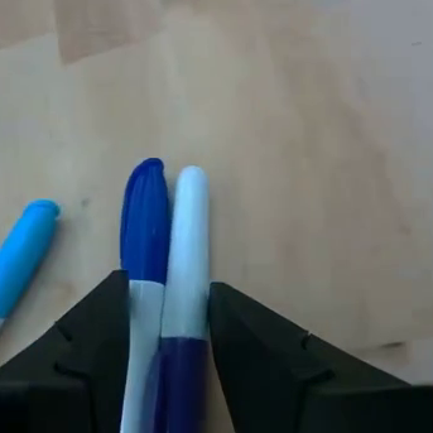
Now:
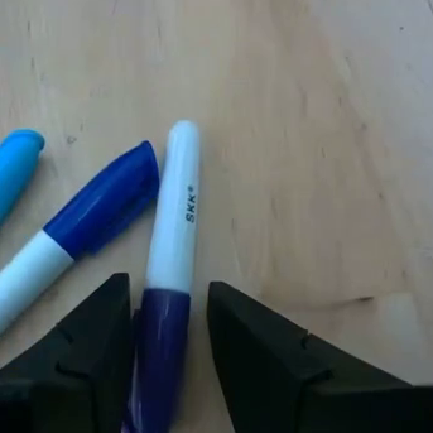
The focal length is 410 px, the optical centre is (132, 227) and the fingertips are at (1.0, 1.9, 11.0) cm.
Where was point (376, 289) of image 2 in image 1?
[407, 334]
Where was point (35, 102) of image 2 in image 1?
[54, 172]
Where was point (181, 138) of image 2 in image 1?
[188, 180]
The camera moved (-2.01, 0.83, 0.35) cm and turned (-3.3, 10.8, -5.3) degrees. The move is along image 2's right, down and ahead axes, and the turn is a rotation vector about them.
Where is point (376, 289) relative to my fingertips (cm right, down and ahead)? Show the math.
Same point in image 1: (407, 334)
Lens distortion: small
Corrected for the turn = (407, 334) rotated by (3.3, -10.8, 5.3) degrees = (295, 319)
Parallax in x = 295 - 376 = -81 px
Pixels from centre = 295 - 132 = 163 px
Depth = (focal length · move right - pixels from centre · move ahead) / parallax = (410 · (-2.01) - 163 · 0.35) / (-81) = (-824.1 - 57.05) / (-81) = -881.15 / (-81) = 10.9 cm
Right of the camera = (x - centre x) · depth / focal length = (376 - 132) · 10.9 / 410 = 6.5 cm
Down from the camera = (y - centre y) · depth / focal length = (289 - 227) · 10.9 / 410 = 1.6 cm
From the fingertips = (right, down, depth) - fingertips = (6.5, 1.6, 10.9) - (1.0, 1.9, 11.0) = (5.5, -0.3, -0.1) cm
Between the fingers? no
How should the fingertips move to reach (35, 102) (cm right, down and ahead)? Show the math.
Same point in image 1: (54, 172)
Lens distortion: small
Corrected for the turn = (54, 172) rotated by (3.3, -10.8, 5.3) degrees = (-24, 133)
Parallax in x = -24 - 35 = -59 px
Pixels from centre = -24 - 132 = -156 px
Depth = (focal length · move right - pixels from centre · move ahead) / parallax = (410 · (-2.01) - (-156) · 0.35) / (-59) = (-824.1 - (-54.6)) / (-59) = -769.5 / (-59) = 13.0 cm
Right of the camera = (x - centre x) · depth / focal length = (35 - 132) · 13.0 / 410 = -3.1 cm
Down from the camera = (y - centre y) · depth / focal length = (102 - 227) · 13.0 / 410 = -4.0 cm
From the fingertips = (right, down, depth) - fingertips = (-3.1, -4.0, 13.0) - (1.0, 1.9, 11.0) = (-4.1, -5.9, 2.0) cm
Between the fingers? no
